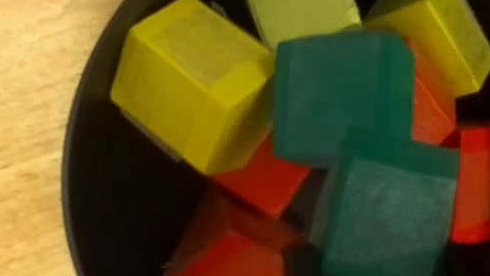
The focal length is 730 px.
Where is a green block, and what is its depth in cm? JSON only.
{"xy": [343, 72], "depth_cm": 17.9}
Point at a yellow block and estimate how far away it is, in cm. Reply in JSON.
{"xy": [197, 67], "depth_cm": 19.8}
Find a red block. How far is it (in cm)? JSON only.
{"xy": [223, 274], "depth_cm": 23.7}
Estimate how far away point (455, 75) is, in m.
0.227
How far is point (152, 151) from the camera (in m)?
0.261
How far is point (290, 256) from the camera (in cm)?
15.9
